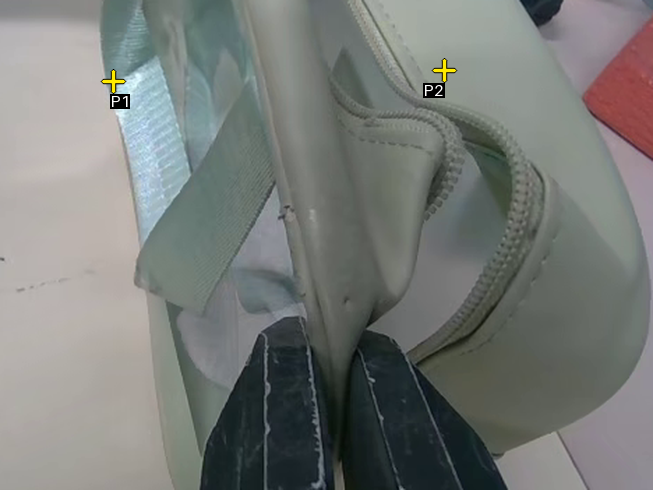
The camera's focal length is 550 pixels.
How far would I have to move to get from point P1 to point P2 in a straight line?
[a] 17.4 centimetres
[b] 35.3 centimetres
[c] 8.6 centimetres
[a] 17.4 centimetres
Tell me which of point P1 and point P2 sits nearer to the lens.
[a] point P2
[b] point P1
[a] point P2
